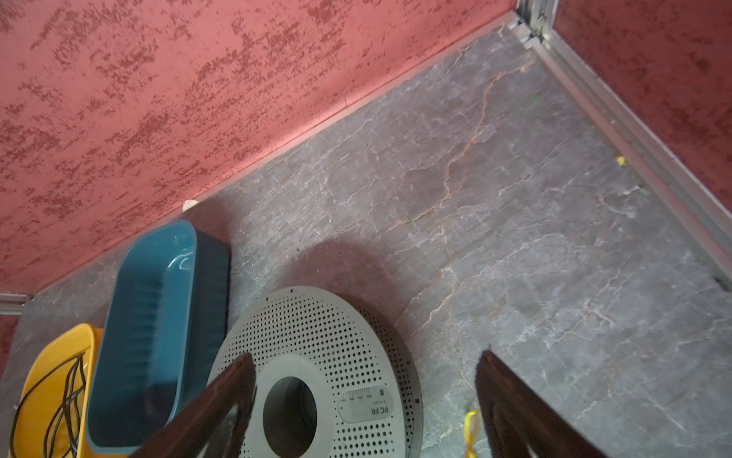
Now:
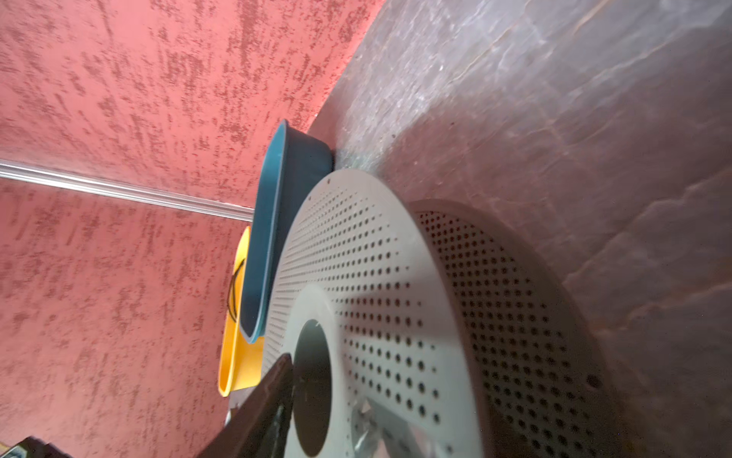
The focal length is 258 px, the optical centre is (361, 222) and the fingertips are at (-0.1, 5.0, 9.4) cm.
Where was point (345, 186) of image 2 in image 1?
[310, 295]
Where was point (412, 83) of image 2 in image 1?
[310, 221]
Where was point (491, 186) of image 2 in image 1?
[362, 289]
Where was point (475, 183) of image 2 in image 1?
[355, 286]
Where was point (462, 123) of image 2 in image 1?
[345, 255]
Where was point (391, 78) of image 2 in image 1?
[291, 211]
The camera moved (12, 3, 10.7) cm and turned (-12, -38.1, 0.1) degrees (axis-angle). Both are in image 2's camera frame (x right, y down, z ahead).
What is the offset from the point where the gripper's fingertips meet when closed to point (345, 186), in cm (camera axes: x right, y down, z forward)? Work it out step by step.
In image 1: (310, 295)
Lens distortion: small
Without the rotation = (310, 295) rotated by (12, 38.1, -0.1) degrees = (491, 241)
Disparity in x = 491 − 345 = 146 px
Pixels from centre = 491 − 361 = 130 px
Depth = (focal length × move right − pixels from centre × move ahead) / disparity = (258 × 12 − 130 × 10.7) / 146 = (3096 − 1391) / 146 = 1705 / 146 = 11.7 cm
Right of the camera = (x − centre x) × depth / focal length = (345 − 361) × 11.7 / 258 = -0.7 cm
Down from the camera = (y − centre y) × depth / focal length = (186 − 222) × 11.7 / 258 = -1.6 cm
Offset = (right, down, depth) − fingertips = (-0.7, -1.6, 11.7) − (-0.1, 5.0, 9.4) = (-0.6, -6.6, 2.3) cm
Between the fingers? no
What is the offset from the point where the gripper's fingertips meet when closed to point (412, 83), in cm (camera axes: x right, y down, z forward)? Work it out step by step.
In image 1: (310, 221)
Lens distortion: small
Without the rotation = (310, 221) rotated by (12, 38.1, -0.1) degrees = (494, 161)
Disparity in x = 494 − 412 = 82 px
Pixels from centre = 494 − 361 = 133 px
Depth = (focal length × move right − pixels from centre × move ahead) / disparity = (258 × 12 − 133 × 10.7) / 82 = (3096 − 1423.1) / 82 = 1672.9 / 82 = 20.4 cm
Right of the camera ≈ 4.1 cm
Down from the camera ≈ -10.3 cm
Offset = (right, down, depth) − fingertips = (4.1, -10.3, 20.4) − (-0.1, 5.0, 9.4) = (4.2, -15.3, 11.0) cm
Between the fingers? no
